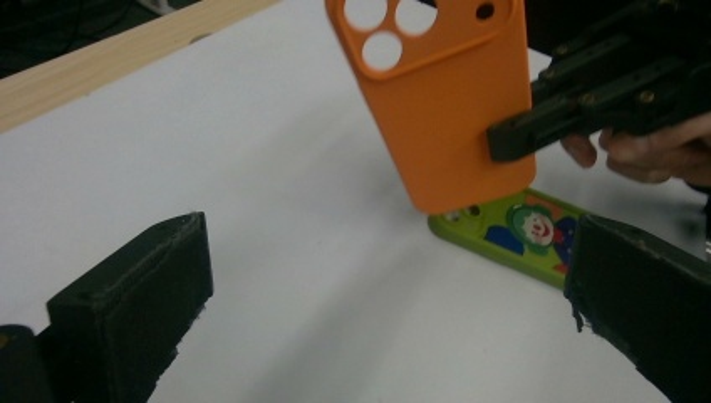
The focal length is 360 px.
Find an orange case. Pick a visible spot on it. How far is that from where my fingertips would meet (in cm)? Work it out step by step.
Where the fingertips would meet: pixel (388, 222), depth ≈ 11.2 cm
Orange case: pixel (453, 88), depth ≈ 16.6 cm
Forward = object depth - fingertip depth = 16.6 - 11.2 = 5.4 cm
Right of the fingertips ≈ 3.5 cm
Down from the fingertips ≈ -5.8 cm
Distance = sqrt(forward^2 + right^2 + down^2) = sqrt(5.4^2 + 3.5^2 + (-5.8)^2) = 8.7 cm
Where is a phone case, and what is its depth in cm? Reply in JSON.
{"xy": [517, 230], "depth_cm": 26.6}
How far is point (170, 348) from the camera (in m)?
0.07
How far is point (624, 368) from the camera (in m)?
0.23
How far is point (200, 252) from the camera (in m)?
0.08
